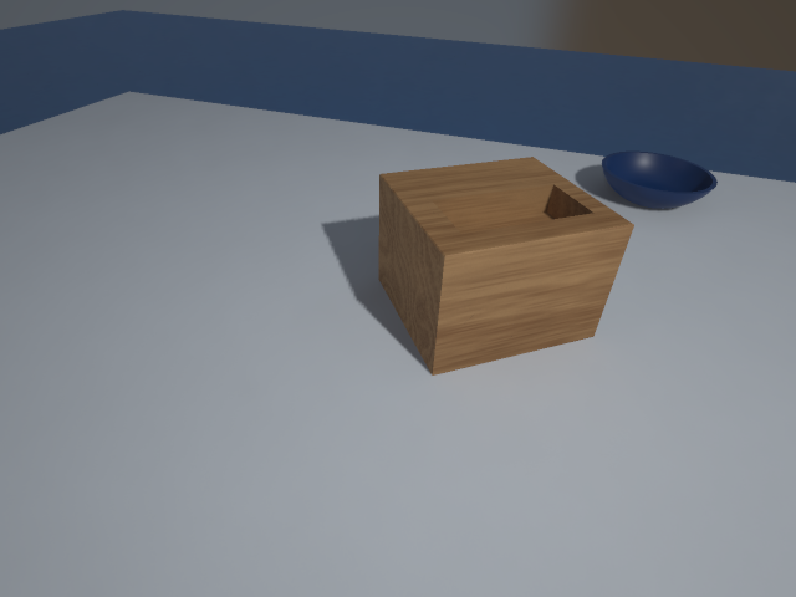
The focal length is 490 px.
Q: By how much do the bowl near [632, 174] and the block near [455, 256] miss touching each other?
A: 114 mm
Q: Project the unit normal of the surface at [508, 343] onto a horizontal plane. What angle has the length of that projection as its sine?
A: 90°
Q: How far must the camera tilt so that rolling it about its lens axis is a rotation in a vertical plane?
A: 37°
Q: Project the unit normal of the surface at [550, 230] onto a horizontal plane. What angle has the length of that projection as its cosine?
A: 89°
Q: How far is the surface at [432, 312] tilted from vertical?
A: 0°
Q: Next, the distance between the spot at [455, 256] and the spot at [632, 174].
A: 290 mm
